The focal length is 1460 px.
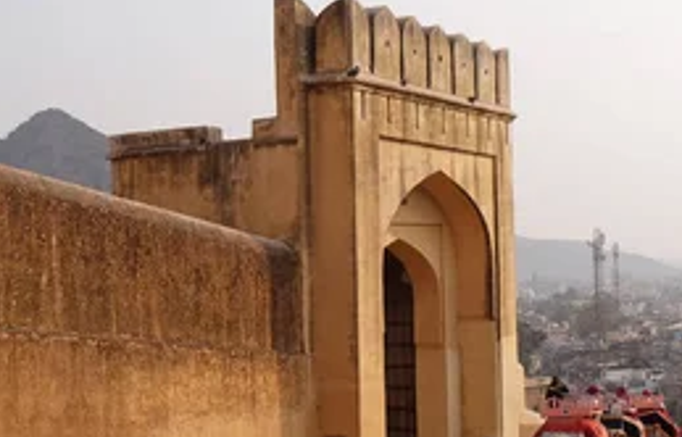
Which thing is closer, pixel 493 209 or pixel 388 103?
pixel 388 103

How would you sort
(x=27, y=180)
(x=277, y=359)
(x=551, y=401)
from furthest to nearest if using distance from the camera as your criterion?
(x=551, y=401), (x=277, y=359), (x=27, y=180)

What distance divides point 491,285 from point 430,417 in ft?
5.49

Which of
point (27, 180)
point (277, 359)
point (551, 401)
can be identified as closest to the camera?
point (27, 180)

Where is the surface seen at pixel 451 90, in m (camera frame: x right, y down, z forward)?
(1.18, -1.36, 15.64)

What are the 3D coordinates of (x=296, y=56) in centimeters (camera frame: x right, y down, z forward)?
(-40, -148, 1361)

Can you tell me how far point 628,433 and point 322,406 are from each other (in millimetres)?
3720

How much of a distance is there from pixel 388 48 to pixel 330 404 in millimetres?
3514

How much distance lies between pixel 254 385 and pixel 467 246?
5.38m

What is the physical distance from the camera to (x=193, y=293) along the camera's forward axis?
11.0 m

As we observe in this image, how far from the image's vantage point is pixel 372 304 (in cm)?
1353

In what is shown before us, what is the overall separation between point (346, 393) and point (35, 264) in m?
4.69

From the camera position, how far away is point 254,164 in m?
13.7

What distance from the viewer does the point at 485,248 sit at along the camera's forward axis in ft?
55.3

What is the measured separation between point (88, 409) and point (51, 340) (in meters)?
0.61

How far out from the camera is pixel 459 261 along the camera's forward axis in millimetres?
17034

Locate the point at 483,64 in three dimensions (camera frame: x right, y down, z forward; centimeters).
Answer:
(160, -173, 1649)

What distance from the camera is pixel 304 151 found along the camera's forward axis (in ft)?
44.6

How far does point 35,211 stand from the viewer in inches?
363

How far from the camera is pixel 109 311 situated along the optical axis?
9893mm

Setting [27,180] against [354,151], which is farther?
[354,151]

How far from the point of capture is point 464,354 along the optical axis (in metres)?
17.0
